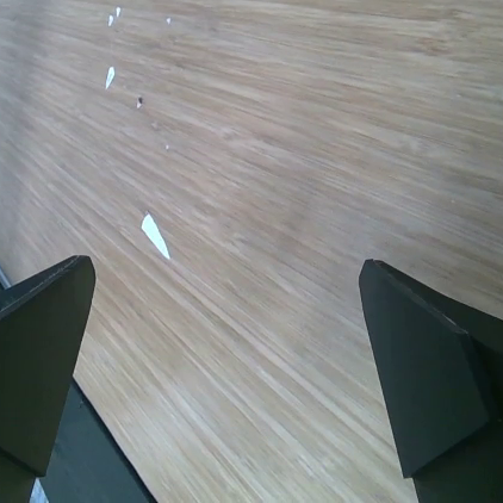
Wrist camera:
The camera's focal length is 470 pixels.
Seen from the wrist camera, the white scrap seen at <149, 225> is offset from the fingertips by 0.05 m left.
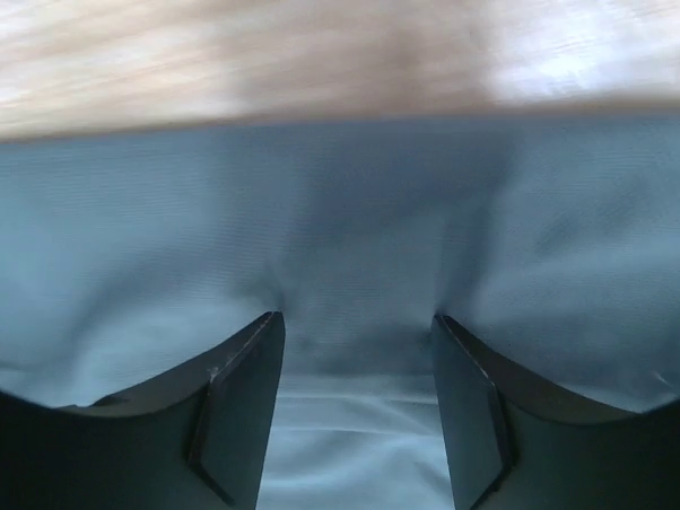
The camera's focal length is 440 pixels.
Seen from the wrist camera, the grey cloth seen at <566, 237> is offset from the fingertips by 0.06 m right.
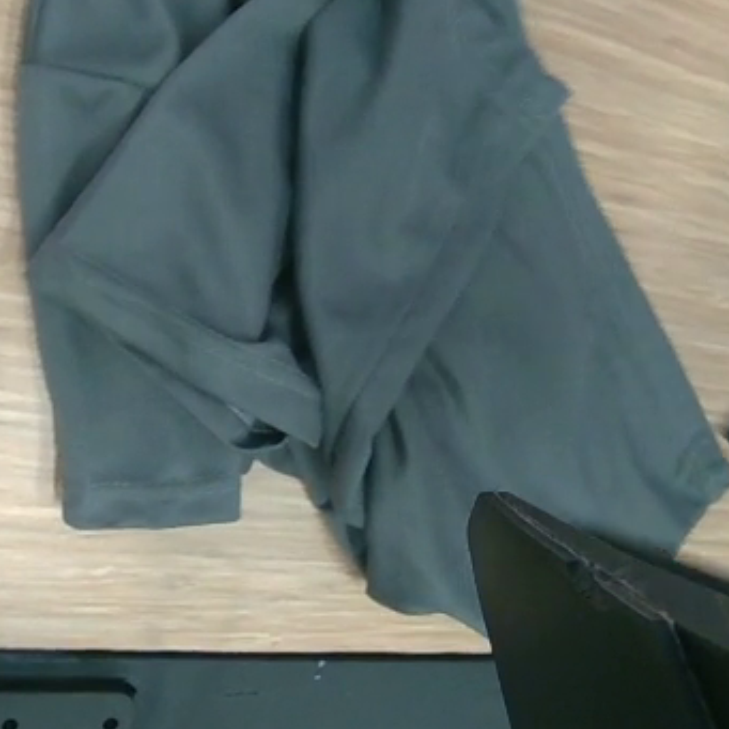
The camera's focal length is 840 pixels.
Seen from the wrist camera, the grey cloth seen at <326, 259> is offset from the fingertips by 0.03 m right.
